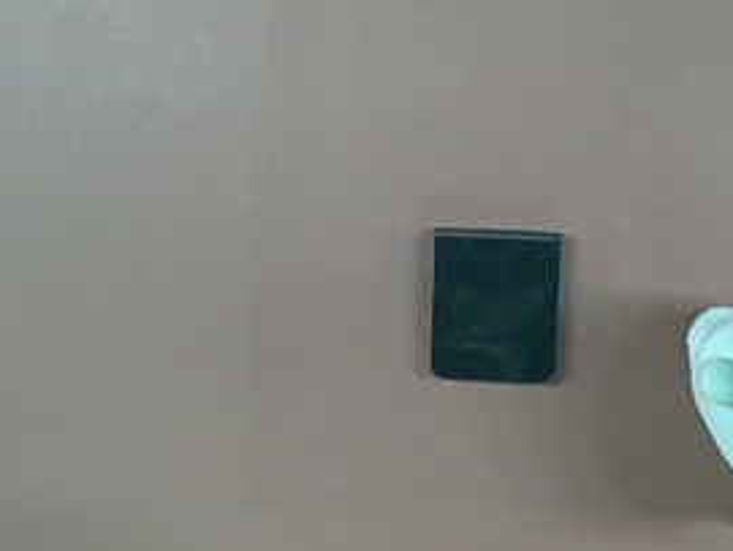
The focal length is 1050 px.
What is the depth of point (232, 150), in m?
0.592
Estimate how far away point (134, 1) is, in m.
0.581
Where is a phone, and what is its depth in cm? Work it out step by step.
Location: (498, 278)
Endpoints: (494, 382), (499, 232)
Apparent size = sqrt((499 - 494)**2 + (382 - 232)**2) = 150 px
Actual size ~ 8.4 cm
Depth = focal length * actual size / apparent size = 1050 * 8.4 / 150 = 58.8 cm
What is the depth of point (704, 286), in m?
0.594
